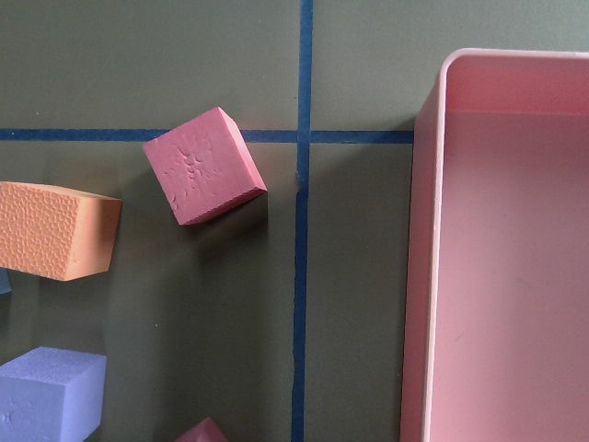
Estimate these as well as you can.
How far is pixel (351, 120) from where the picture was taken (centimeters)? Answer: That's 34.2 cm.
Pixel (340, 153) is how far from the camera (centimeters)? Answer: Pixel (340, 153) sits about 34.3 cm away.
Need depth of pixel (385, 170) from the camera. Use centimeters. Answer: Pixel (385, 170) sits about 34.1 cm away.
